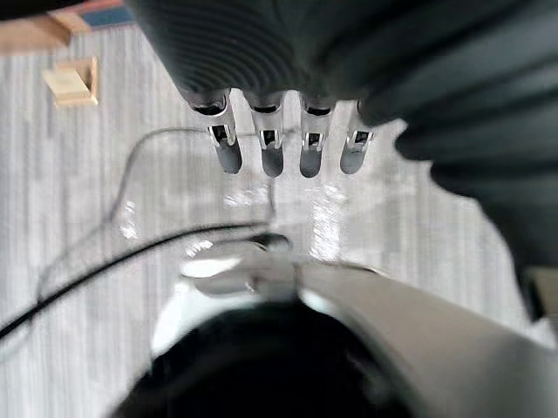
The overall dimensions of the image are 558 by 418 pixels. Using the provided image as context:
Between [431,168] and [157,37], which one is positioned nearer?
[157,37]

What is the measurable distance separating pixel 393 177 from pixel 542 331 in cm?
47.8

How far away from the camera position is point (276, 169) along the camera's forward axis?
0.172 metres

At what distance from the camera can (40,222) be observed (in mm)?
679

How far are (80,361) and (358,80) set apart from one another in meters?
0.919

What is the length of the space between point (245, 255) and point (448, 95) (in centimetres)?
15.7

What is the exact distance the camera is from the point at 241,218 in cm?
63.5

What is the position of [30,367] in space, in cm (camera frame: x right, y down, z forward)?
(-68.7, 40.2, 69.2)

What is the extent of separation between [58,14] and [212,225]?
626mm

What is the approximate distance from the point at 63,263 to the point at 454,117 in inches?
34.61

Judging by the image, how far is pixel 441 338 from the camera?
11.7 cm

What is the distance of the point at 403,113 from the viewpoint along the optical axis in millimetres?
79

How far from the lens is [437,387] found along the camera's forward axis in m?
0.103

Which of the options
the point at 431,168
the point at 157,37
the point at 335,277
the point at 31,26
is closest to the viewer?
the point at 157,37

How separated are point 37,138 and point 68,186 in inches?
6.16

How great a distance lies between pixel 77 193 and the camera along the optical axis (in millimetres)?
671

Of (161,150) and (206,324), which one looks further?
(161,150)

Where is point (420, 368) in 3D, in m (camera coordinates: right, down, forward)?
(0.055, 0.063, 0.110)

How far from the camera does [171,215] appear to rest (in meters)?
0.649

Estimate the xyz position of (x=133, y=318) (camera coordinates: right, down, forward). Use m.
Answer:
(-0.386, 0.252, 0.661)

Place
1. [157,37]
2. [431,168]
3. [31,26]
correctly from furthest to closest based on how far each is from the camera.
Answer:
[31,26], [431,168], [157,37]

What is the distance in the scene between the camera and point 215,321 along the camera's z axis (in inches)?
5.11
